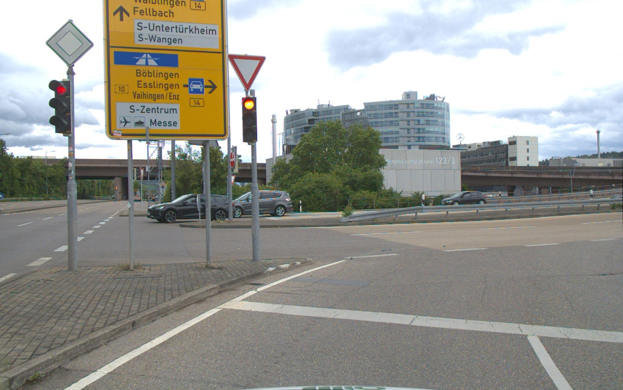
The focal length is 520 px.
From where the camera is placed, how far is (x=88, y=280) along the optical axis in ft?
28.2

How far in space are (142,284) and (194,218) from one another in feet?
64.9

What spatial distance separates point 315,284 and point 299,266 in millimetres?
2415

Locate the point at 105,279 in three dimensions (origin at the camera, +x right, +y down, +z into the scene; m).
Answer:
(-3.48, 1.38, 8.63)

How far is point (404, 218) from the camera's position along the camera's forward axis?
27.4m

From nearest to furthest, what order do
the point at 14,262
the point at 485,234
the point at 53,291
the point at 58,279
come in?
the point at 53,291
the point at 58,279
the point at 14,262
the point at 485,234

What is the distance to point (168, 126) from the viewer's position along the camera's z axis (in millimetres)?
9915

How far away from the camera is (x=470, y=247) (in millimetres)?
14726

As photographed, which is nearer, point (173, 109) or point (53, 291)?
point (53, 291)

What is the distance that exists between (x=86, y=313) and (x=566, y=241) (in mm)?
14544

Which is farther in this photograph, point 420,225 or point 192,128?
point 420,225

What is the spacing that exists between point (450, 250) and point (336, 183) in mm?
38136

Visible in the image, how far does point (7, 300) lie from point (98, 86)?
4.26 meters

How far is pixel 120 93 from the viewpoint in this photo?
970cm

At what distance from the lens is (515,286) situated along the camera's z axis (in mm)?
8625

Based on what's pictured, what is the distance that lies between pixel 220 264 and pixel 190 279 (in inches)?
91.3

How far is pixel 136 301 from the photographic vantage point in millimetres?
6714

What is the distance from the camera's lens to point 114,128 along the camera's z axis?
380 inches

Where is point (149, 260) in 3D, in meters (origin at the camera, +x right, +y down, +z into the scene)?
(-3.94, 1.54, 12.34)

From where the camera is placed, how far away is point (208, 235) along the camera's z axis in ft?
63.7

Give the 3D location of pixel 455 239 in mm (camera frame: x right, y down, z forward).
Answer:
(4604, 1490, 17441)

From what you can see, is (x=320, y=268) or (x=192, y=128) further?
(x=320, y=268)

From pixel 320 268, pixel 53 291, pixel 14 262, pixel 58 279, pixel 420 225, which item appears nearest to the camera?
pixel 53 291
